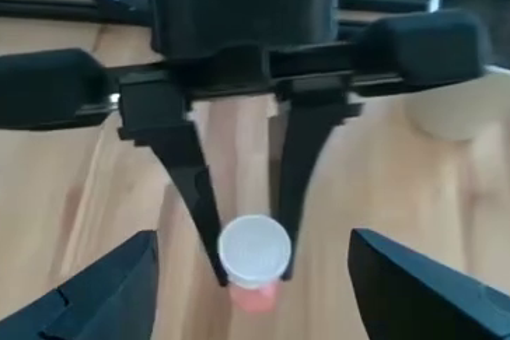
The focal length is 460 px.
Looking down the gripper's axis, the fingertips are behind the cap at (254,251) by 5 cm.
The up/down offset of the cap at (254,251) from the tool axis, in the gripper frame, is 3 cm down.
